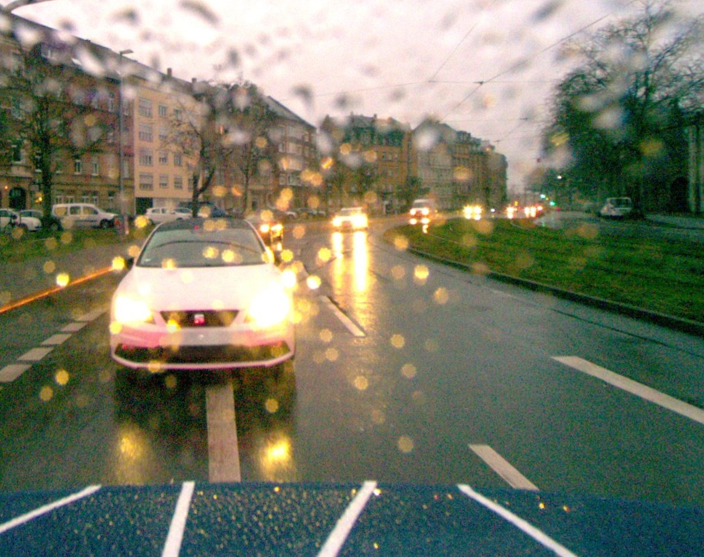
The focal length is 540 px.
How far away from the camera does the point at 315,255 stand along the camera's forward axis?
735 inches

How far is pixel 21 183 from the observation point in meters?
38.5

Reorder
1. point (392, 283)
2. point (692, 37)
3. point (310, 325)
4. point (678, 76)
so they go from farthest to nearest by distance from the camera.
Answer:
point (678, 76) > point (692, 37) > point (392, 283) > point (310, 325)

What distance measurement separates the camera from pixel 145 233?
29.1m

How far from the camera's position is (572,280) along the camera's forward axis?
479 inches

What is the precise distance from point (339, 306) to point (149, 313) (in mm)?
4945

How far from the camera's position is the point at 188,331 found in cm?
459

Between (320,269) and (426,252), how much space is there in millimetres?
4382

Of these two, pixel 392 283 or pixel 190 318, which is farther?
pixel 392 283

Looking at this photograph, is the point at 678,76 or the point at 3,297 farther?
the point at 678,76

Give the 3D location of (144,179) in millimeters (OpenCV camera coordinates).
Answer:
(-22579, -10520, 54375)

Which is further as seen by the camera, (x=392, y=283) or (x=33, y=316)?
(x=392, y=283)

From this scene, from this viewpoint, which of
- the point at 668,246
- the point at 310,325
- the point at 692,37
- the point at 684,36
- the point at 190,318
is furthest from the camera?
the point at 684,36

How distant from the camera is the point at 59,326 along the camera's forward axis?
7.23 metres

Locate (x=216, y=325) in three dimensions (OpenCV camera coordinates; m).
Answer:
(-1.25, 0.43, 4.76)

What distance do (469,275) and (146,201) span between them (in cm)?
4964

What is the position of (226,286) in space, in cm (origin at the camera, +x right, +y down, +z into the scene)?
(-126, 9, 522)

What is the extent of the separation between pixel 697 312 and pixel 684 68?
50063mm

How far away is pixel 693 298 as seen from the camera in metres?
10.5

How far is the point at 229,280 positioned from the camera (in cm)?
554

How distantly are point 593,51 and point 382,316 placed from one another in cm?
4553

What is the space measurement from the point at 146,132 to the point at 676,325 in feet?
190

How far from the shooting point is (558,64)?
47.3 meters
